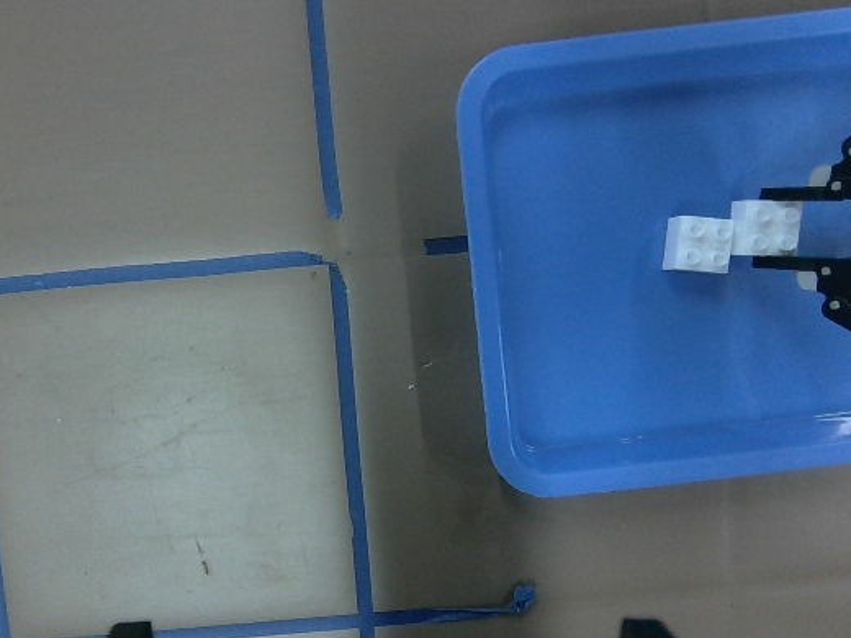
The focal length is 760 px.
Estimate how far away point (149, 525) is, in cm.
49.5
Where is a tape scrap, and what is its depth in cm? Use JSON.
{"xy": [519, 596], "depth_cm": 49.6}
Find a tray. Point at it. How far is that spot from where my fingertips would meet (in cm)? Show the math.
Where the fingertips would meet: at (390, 628), depth ≈ 16.0 cm
Tray: at (655, 468), depth ≈ 45.2 cm
Ahead = object depth - fingertip depth = 45.2 - 16.0 = 29.2 cm
Right of the fingertips ≈ 18.0 cm
Down from the fingertips ≈ 0.9 cm
Straight-line distance = √(ahead² + right² + down²) = √(29.2² + 18.0² + 0.9²) = 34.3 cm
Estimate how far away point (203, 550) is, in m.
0.496
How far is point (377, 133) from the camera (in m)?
0.469
